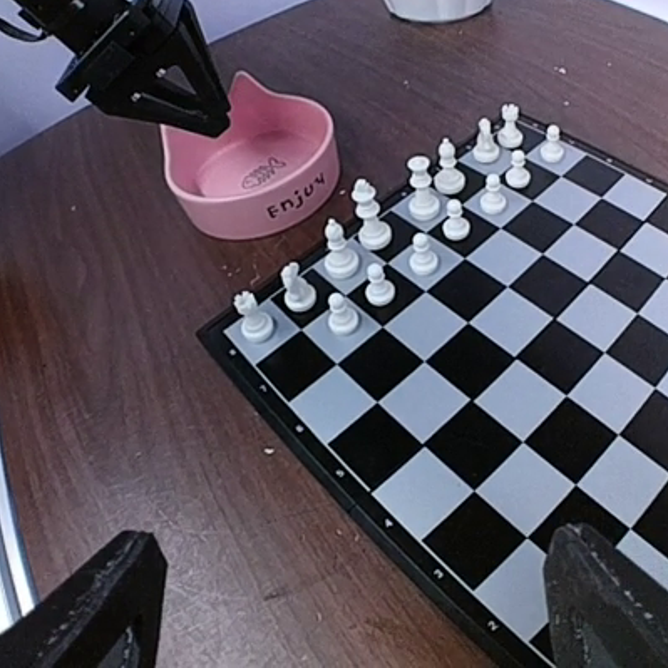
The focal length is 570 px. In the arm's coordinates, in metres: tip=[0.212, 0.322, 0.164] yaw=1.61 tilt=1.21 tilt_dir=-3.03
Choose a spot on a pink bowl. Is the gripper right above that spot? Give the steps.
Pink bowl: at (265, 156)
Spot straight below the gripper: (426, 648)
Offset right in the picture ≈ -0.091 m
Offset up in the picture ≈ 0.340 m
Picture right, in the arm's axes = (cos(yaw), sin(yaw)) = (cos(1.61), sin(1.61)) = (-0.039, 0.999)
Picture up, in the arm's axes = (-sin(yaw), cos(yaw)) = (-0.999, -0.039)
Move = offset right × picture right + offset up × picture up = -0.091 × (-0.039, 0.999) + 0.340 × (-0.999, -0.039) = (-0.336, -0.104) m
Goal = tip + move = (0.212, 0.322) + (-0.336, -0.104) = (-0.124, 0.218) m
Distance to move = √((-0.336)² + (-0.104)²) = 0.352 m
Lined up (within 0.02 m)? 0.352 ≥ 0.02, so no
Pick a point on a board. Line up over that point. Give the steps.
Board: at (611, 362)
Spot straight below the gripper: (426, 648)
Offset right in the picture ≈ 0.103 m
Offset up in the picture ≈ 0.118 m
Picture right, in the arm's axes = (cos(yaw), sin(yaw)) = (cos(1.61), sin(1.61)) = (-0.039, 0.999)
Picture up, in the arm's axes = (-sin(yaw), cos(yaw)) = (-0.999, -0.039)
Move = offset right × picture right + offset up × picture up = 0.103 × (-0.039, 0.999) + 0.118 × (-0.999, -0.039) = (-0.122, 0.098) m
Goal = tip + move = (0.212, 0.322) + (-0.122, 0.098) = (0.090, 0.420) m
Distance to move = √((-0.122)² + 0.098²) = 0.156 m
Lined up already (within 0.02 m)? 0.156 ≥ 0.02, so no
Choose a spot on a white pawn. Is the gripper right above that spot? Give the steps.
White pawn: at (380, 290)
Spot straight below the gripper: (426, 648)
Offset right in the picture ≈ -0.008 m
Offset up in the picture ≈ 0.181 m
Picture right, in the arm's axes = (cos(yaw), sin(yaw)) = (cos(1.61), sin(1.61)) = (-0.039, 0.999)
Picture up, in the arm's axes = (-sin(yaw), cos(yaw)) = (-0.999, -0.039)
Move = offset right × picture right + offset up × picture up = -0.008 × (-0.039, 0.999) + 0.181 × (-0.999, -0.039) = (-0.181, -0.015) m
Goal = tip + move = (0.212, 0.322) + (-0.181, -0.015) = (0.031, 0.307) m
Distance to move = √((-0.181)² + (-0.015)²) = 0.182 m
Lined up (within 0.02 m)? 0.182 ≥ 0.02, so no
